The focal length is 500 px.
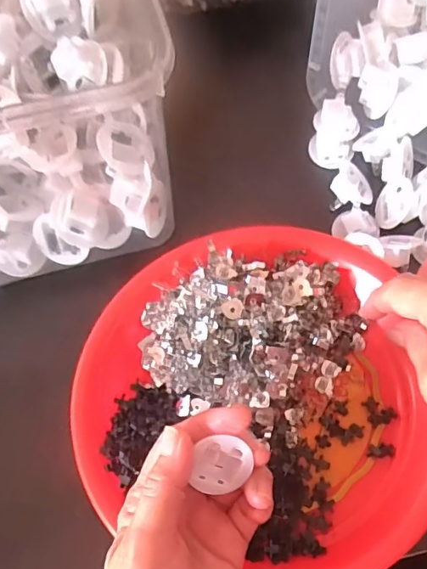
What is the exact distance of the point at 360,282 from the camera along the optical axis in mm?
332

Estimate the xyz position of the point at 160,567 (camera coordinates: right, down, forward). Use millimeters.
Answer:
(-24, 123, 197)

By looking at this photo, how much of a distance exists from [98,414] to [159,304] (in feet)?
0.263

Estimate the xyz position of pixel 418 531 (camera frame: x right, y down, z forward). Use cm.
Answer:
(11.7, 13.9, 24.5)

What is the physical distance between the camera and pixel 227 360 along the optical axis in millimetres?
304

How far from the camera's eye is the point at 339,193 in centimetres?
37.5

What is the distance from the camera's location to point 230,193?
1.716 ft

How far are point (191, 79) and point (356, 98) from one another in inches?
5.87

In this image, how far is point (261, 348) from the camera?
1.008 feet

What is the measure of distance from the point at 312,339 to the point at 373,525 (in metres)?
0.123

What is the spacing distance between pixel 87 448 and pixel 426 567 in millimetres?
302

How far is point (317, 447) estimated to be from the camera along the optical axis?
0.954 feet

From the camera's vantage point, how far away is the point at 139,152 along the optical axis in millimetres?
345

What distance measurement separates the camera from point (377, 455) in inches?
11.09

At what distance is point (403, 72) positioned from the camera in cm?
38.7

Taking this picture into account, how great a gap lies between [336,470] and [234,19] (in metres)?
0.371

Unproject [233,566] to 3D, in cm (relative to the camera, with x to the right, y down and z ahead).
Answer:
(0.9, 14.8, 23.4)

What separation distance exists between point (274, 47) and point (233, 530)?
1.324 ft

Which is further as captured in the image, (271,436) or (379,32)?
(379,32)
